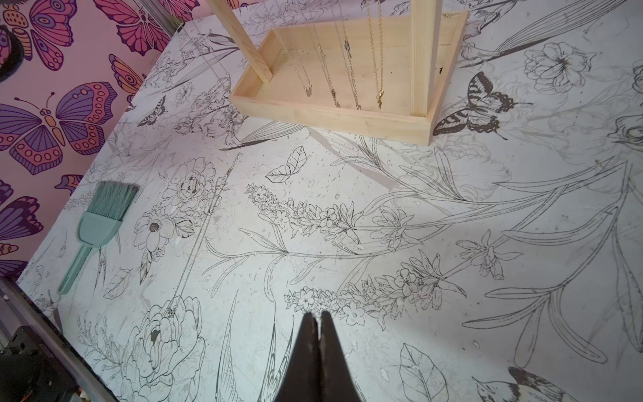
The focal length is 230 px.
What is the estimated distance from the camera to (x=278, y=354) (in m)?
0.23

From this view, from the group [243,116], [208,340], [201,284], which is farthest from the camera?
[243,116]

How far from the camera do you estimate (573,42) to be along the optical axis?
238 millimetres

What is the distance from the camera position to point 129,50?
628 millimetres

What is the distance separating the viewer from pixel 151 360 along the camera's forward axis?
27.8cm

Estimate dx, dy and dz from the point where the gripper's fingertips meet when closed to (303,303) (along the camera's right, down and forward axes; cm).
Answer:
(-1.3, 5.4, 14.3)

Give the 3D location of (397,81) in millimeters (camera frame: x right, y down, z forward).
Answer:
(109, -142, 299)

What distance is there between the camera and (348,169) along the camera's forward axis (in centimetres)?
27.9

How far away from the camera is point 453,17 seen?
267 millimetres

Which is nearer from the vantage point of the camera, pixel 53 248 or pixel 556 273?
pixel 556 273

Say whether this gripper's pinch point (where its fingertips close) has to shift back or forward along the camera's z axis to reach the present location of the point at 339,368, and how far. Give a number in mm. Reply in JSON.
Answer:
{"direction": "back", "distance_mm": 29}

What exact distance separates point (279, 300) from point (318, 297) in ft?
0.15

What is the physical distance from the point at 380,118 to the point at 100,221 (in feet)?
1.67

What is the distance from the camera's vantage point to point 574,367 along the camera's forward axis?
0.16 metres

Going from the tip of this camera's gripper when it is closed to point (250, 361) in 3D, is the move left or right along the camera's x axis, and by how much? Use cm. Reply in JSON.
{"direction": "left", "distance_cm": 6.8}

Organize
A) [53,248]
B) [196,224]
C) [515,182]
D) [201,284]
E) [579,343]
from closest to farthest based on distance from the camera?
[579,343] → [515,182] → [201,284] → [196,224] → [53,248]

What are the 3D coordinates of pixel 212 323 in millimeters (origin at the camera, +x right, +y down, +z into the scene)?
(-122, 140, 267)

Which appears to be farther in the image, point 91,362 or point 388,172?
point 91,362

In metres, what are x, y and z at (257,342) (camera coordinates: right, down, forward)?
(-0.061, 0.144, 0.240)

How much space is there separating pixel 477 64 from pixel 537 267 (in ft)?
0.72

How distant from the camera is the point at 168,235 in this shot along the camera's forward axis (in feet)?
1.14

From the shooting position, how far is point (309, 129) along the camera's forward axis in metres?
0.33

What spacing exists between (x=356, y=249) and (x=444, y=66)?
203 mm

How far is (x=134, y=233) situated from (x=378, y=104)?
43.0 centimetres

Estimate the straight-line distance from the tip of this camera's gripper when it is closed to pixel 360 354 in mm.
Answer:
141

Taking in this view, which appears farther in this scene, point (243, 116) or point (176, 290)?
point (243, 116)

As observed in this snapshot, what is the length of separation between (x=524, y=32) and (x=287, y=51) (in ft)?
1.08
